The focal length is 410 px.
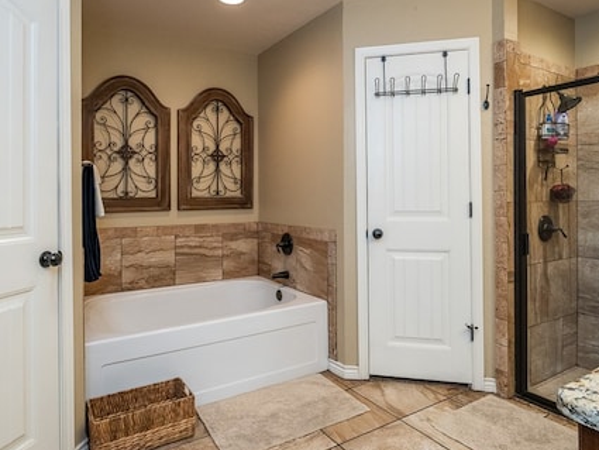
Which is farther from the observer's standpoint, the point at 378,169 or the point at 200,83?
the point at 200,83

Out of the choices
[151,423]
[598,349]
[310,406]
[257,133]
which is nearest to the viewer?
[151,423]

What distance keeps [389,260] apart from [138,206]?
6.28 ft

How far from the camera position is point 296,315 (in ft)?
9.07

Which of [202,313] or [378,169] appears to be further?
[202,313]

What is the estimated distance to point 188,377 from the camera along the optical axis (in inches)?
93.8

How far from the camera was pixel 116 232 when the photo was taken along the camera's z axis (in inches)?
122

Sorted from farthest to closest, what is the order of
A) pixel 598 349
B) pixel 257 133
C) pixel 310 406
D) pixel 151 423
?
1. pixel 257 133
2. pixel 598 349
3. pixel 310 406
4. pixel 151 423

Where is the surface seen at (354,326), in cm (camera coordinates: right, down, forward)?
(35, 65, 273)

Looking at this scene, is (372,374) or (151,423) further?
(372,374)

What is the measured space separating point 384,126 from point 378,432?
1.72m

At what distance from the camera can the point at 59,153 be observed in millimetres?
1696

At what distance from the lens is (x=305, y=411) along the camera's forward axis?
2343mm

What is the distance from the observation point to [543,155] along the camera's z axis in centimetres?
261

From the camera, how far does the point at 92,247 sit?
6.60 feet

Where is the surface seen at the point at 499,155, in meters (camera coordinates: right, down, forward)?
(1.17, -0.41, 2.42)

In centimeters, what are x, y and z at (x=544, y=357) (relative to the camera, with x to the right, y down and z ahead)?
(157, 84, 275)

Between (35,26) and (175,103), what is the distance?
174 centimetres

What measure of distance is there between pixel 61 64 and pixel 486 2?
2.31 meters

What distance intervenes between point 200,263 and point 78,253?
1651mm

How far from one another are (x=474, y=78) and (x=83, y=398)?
268 centimetres

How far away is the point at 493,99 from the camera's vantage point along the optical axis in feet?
7.96

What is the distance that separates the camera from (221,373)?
2489 millimetres
